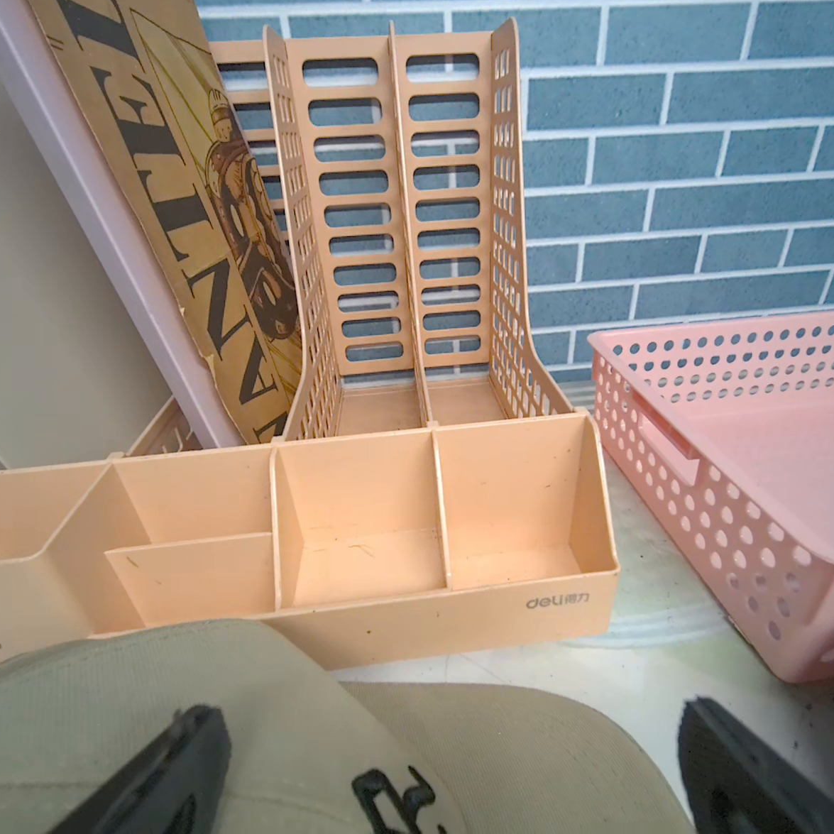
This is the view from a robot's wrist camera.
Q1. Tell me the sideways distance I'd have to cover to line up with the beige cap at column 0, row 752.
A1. 3.4 inches to the left.

